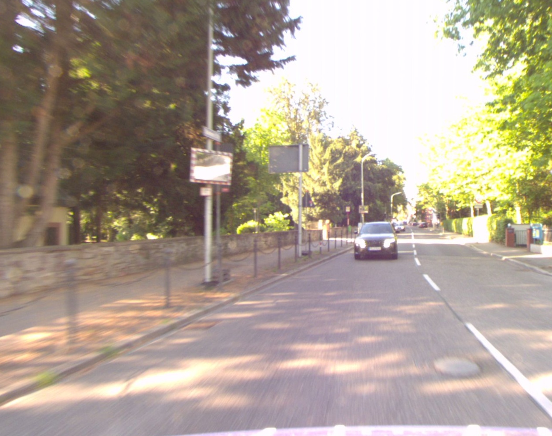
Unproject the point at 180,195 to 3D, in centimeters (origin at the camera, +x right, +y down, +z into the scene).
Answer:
(-350, -87, 1633)

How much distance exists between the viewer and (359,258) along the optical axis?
57.1 feet

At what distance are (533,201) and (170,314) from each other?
2487 cm

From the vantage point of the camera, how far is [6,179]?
9369mm

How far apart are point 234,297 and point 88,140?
603 centimetres

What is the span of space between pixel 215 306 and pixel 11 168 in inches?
211

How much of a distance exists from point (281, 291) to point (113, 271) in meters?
4.40

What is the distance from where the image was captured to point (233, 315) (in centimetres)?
756

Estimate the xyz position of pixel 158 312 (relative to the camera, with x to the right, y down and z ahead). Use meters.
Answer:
(-2.02, 1.72, 7.61)

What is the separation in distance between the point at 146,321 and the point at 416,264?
34.9ft

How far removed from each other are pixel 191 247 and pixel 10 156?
6101 millimetres

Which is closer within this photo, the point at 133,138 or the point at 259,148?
the point at 133,138

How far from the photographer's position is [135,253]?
11.8 meters

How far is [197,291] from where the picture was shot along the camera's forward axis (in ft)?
32.1

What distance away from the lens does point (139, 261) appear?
11945 millimetres

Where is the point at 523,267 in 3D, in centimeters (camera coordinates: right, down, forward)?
(898, 176, 1294)

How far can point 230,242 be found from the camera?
17208 millimetres

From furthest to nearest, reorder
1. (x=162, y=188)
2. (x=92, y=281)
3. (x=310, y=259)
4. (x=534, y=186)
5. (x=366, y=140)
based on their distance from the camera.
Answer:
1. (x=366, y=140)
2. (x=534, y=186)
3. (x=162, y=188)
4. (x=310, y=259)
5. (x=92, y=281)

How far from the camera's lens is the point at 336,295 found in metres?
9.06

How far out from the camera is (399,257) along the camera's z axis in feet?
57.2

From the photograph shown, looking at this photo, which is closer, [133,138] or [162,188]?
[133,138]

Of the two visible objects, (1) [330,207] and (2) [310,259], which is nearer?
(2) [310,259]

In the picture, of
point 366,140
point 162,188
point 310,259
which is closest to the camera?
point 310,259
